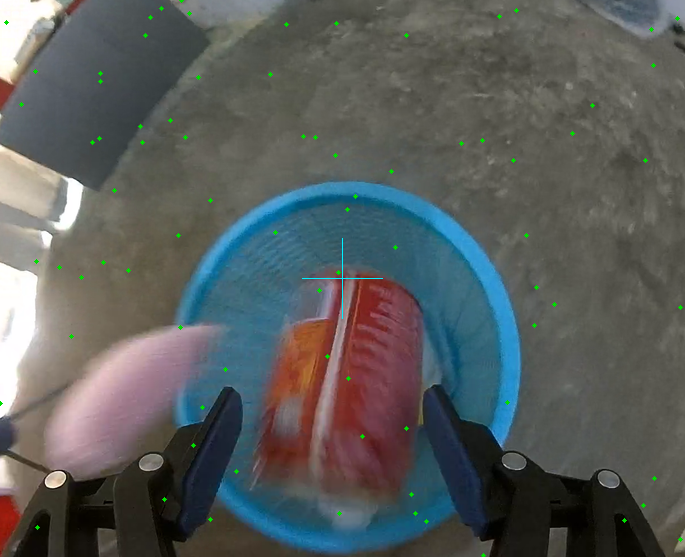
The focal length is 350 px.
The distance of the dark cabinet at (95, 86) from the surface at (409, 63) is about 69.9 centimeters.
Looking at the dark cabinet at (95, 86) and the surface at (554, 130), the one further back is the dark cabinet at (95, 86).
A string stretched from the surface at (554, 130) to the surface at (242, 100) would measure 53.6 centimeters.
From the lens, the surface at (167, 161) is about 61.8 centimeters away.
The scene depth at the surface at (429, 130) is 42.4 centimeters.
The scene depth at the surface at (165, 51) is 65.3 centimeters.
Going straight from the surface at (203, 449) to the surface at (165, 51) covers 94.2 centimeters.
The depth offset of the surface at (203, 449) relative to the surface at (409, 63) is -39.7 centimeters.
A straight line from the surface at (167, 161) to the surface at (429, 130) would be 50.9 centimeters long.
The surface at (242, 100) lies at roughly 58.6 centimeters from the camera.
